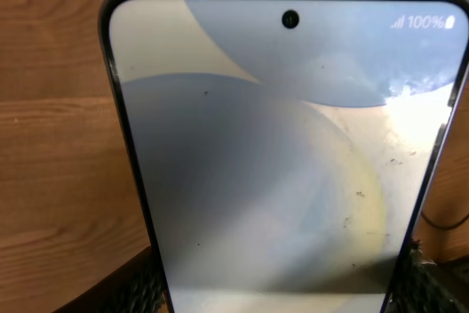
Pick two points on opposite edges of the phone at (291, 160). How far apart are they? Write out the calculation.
Actual size ≈ 7.5 cm
Endpoints: (131, 160), (436, 160)
Size in pixels = 436 − 131 = 305 px
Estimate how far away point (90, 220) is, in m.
0.377
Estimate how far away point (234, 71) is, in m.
0.062
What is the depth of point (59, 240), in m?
0.368
